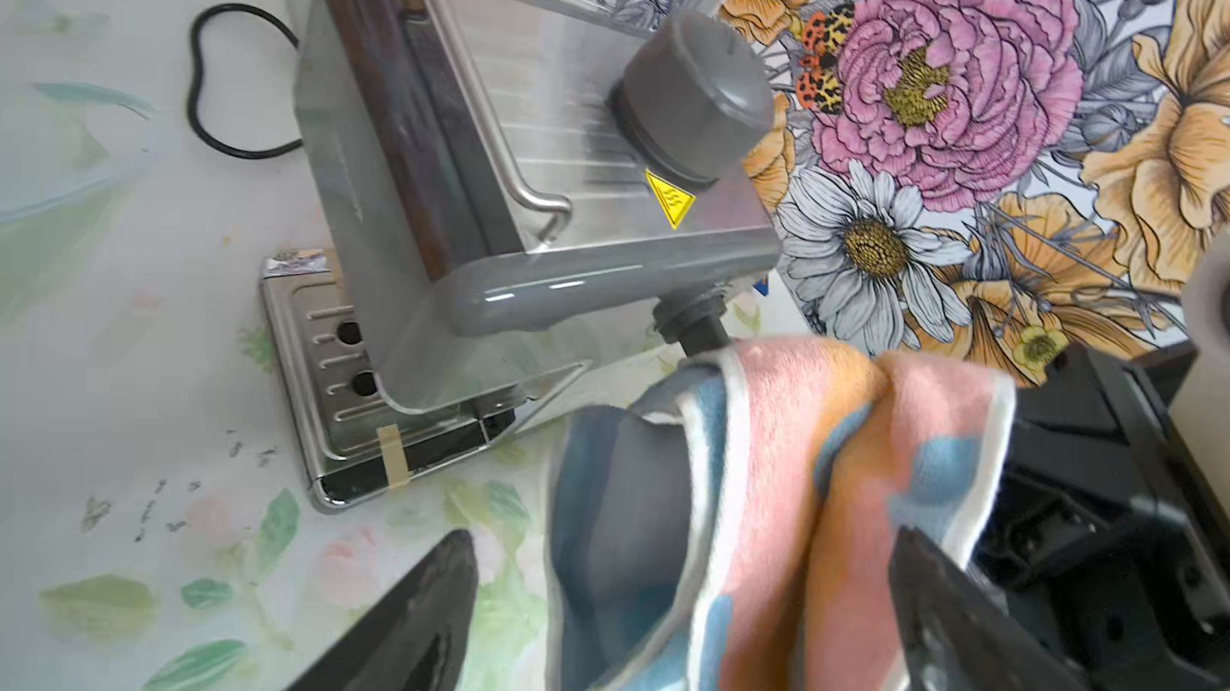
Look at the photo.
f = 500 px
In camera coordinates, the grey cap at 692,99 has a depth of 23.4 centimetres.
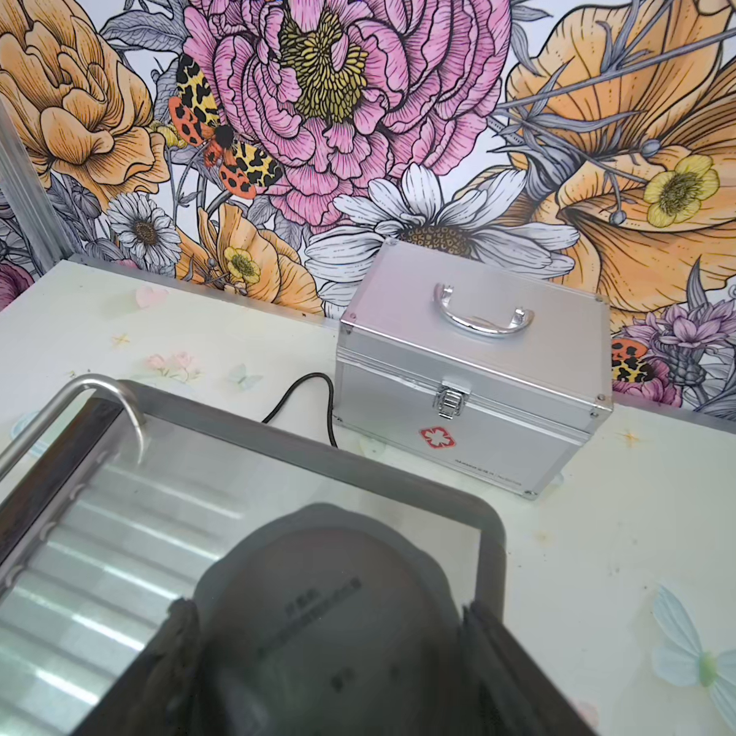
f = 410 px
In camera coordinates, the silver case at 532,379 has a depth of 37.9 centimetres.
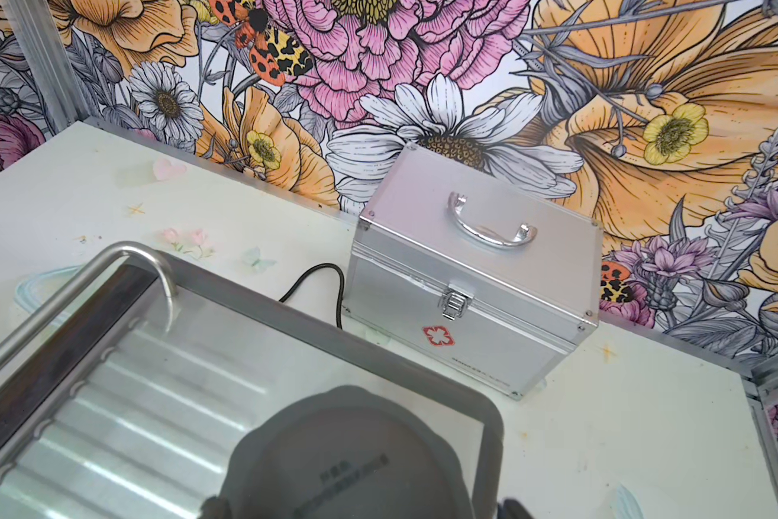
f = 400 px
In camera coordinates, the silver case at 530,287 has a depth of 40.0 centimetres.
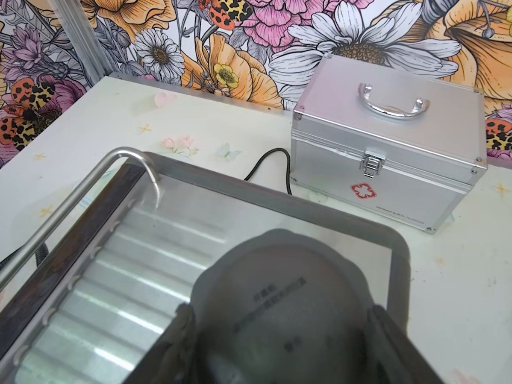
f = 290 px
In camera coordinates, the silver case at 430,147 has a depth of 37.5 centimetres.
